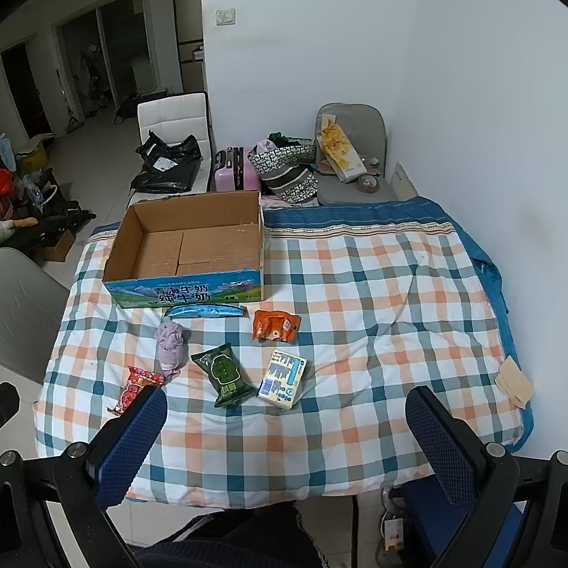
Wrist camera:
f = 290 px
For someone behind the camera facing the same way, is the beige paper at x=515, y=383 on their right-hand side?
Answer: yes
Within the frame, could more equal-width items be lined up side by side to the left of the empty cardboard milk box at x=188, y=250 than to its right?
Answer: no
